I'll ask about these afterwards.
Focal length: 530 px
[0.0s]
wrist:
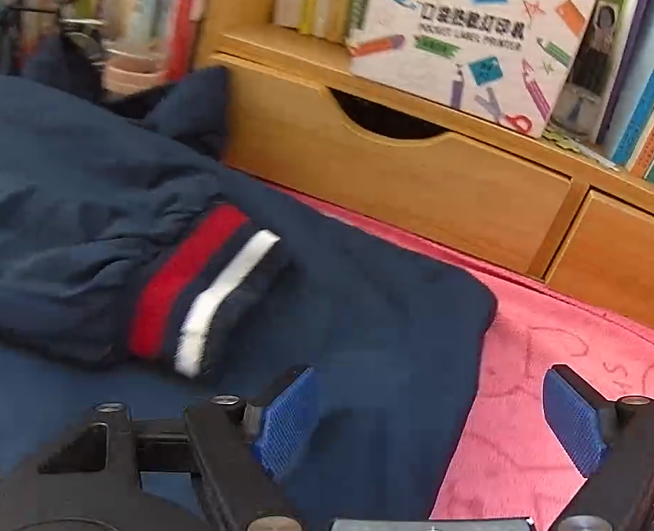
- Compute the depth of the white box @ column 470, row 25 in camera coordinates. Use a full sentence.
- The scene depth at the white box @ column 470, row 25 is 254 millimetres.
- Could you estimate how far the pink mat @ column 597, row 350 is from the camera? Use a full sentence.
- The estimated depth of the pink mat @ column 597, row 350 from the camera is 274 millimetres.
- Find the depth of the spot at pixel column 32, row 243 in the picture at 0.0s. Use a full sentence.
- The distance from the camera to the spot at pixel column 32, row 243 in the picture at 0.0s is 194 millimetres.
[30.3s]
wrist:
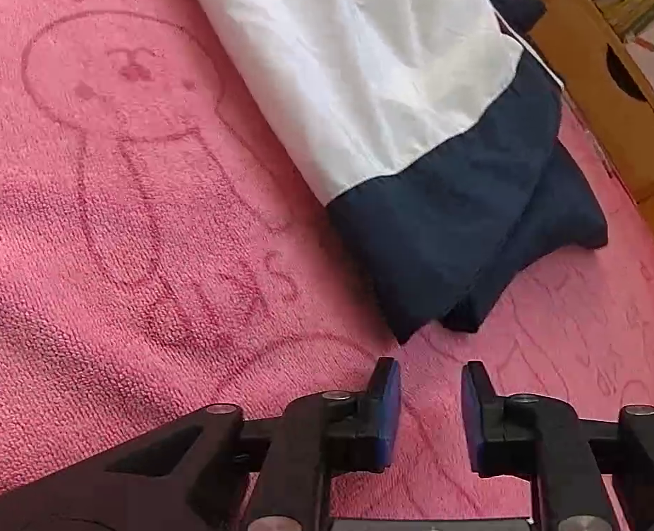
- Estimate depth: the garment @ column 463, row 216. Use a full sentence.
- The camera is separated from the garment @ column 463, row 216 by 208 millimetres.
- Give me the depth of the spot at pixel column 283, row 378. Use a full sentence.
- Looking through the camera, the spot at pixel column 283, row 378 is about 147 millimetres away.
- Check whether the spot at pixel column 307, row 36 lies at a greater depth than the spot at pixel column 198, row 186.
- Yes
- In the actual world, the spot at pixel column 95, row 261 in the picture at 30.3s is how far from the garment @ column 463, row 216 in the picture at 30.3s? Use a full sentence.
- The spot at pixel column 95, row 261 in the picture at 30.3s and the garment @ column 463, row 216 in the picture at 30.3s sit about 142 millimetres from each other.
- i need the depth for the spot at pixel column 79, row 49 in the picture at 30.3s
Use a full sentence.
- Seen from the camera, the spot at pixel column 79, row 49 in the picture at 30.3s lies at a depth of 150 millimetres.
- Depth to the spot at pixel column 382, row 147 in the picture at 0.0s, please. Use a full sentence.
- The spot at pixel column 382, row 147 in the picture at 0.0s lies at roughly 299 millimetres from the camera.
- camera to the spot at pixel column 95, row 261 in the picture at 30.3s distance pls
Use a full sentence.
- The spot at pixel column 95, row 261 in the picture at 30.3s has a depth from the camera of 128 millimetres.
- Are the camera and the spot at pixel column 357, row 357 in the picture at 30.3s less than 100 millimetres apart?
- No
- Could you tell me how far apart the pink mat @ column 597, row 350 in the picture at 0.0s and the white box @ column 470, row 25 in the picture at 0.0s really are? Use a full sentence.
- The straight-line distance between the pink mat @ column 597, row 350 in the picture at 0.0s and the white box @ column 470, row 25 in the picture at 0.0s is 197 millimetres.
